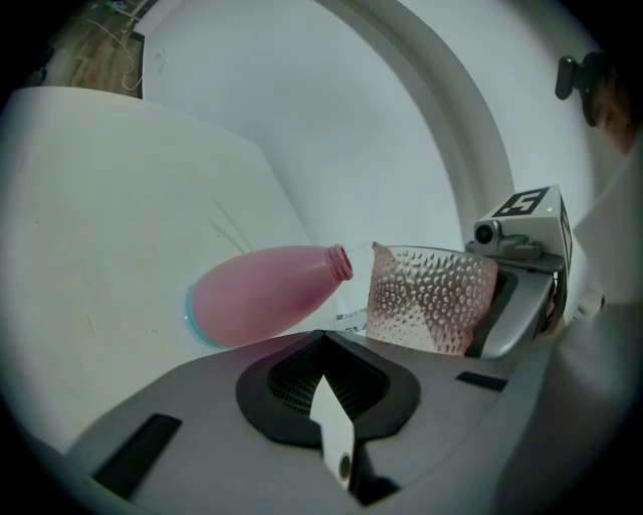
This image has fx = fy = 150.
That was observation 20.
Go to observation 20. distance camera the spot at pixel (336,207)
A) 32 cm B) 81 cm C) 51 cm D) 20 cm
C
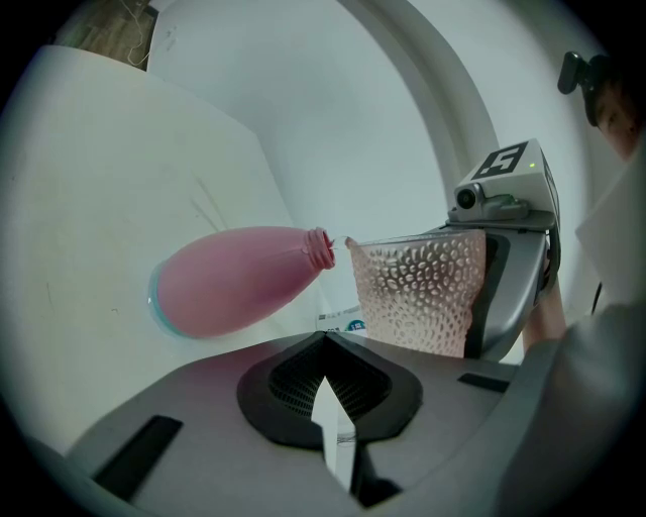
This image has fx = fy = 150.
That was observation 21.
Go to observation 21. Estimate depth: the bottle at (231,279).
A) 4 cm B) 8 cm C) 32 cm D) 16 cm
B
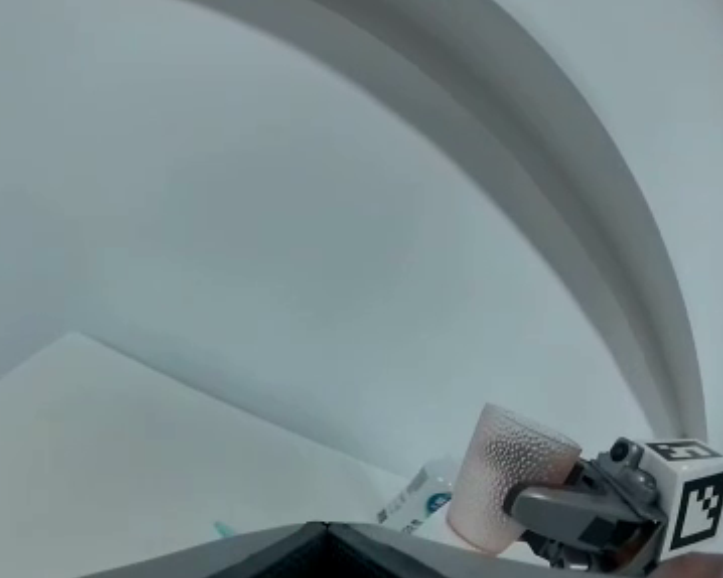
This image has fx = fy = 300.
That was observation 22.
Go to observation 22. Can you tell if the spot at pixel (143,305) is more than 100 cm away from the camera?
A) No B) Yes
A
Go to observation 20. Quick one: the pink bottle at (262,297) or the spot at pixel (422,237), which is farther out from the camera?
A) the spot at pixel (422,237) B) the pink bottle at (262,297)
A
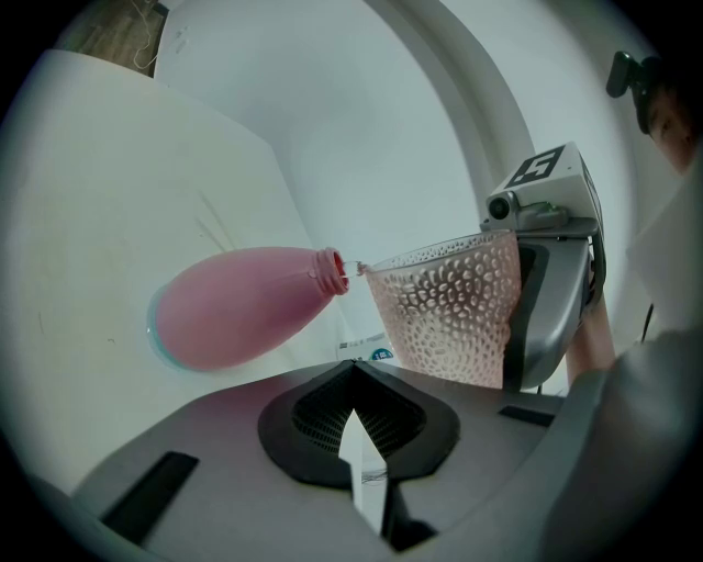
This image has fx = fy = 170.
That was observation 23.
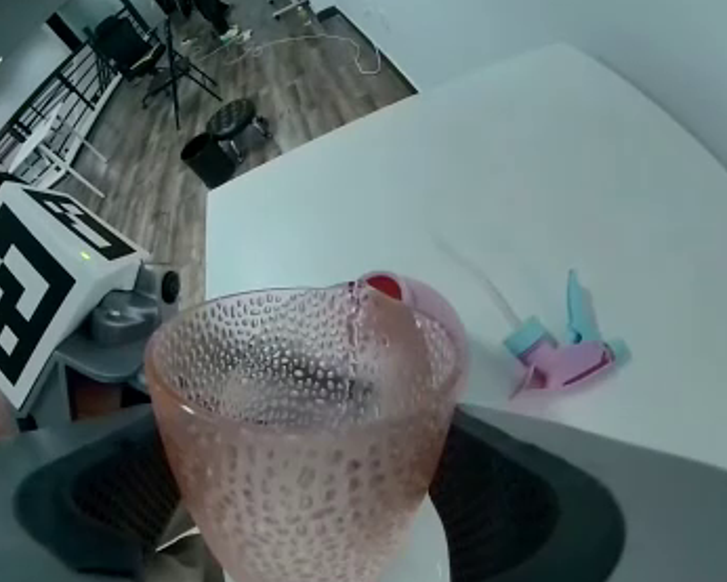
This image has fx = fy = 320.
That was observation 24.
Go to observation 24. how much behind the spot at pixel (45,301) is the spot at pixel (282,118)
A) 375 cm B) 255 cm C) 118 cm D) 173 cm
D
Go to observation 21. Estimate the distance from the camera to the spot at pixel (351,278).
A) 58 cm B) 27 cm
A
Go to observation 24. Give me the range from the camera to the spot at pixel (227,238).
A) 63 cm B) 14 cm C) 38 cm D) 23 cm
C
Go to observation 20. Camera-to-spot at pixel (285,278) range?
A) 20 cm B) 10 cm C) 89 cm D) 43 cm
B
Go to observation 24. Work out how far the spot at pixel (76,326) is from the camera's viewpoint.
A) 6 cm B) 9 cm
B
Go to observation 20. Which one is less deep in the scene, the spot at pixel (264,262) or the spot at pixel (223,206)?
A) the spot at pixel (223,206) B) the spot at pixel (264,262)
B
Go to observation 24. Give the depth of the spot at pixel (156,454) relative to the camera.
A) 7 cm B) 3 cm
A
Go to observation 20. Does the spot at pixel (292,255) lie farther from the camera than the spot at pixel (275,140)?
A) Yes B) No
B
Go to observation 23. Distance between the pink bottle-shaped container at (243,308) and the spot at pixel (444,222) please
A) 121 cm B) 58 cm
B
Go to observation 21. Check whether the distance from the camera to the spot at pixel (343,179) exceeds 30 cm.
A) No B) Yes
B
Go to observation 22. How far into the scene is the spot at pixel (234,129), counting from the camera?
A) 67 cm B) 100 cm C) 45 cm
C
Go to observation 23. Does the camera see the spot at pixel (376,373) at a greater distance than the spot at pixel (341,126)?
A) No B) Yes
A
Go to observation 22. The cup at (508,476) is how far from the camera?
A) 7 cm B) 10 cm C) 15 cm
C
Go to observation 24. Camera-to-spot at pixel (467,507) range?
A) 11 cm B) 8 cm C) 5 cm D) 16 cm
B
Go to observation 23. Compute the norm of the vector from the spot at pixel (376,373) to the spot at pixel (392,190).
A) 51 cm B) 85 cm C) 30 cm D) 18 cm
A
